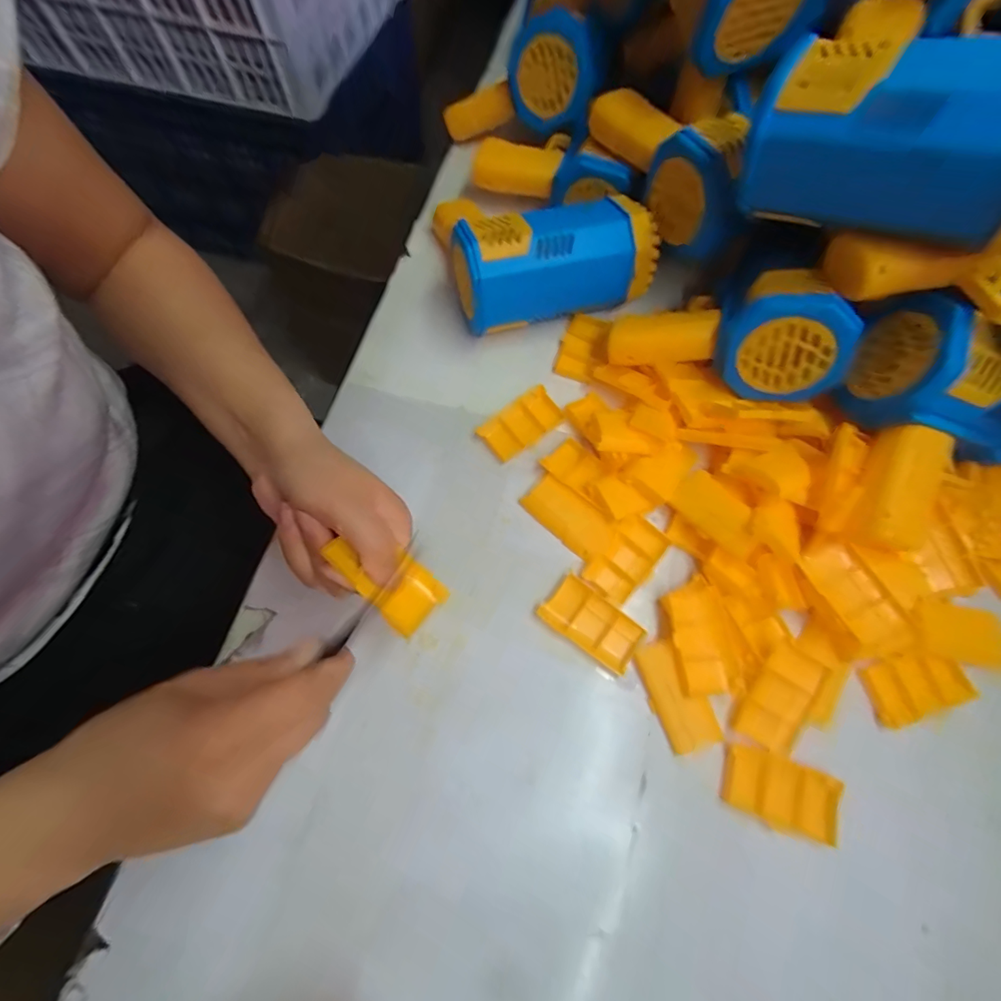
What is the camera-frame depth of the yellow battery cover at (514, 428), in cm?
35.5
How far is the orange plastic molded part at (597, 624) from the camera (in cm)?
30.0
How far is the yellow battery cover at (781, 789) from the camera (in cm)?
26.7
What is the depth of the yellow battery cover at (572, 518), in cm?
32.7
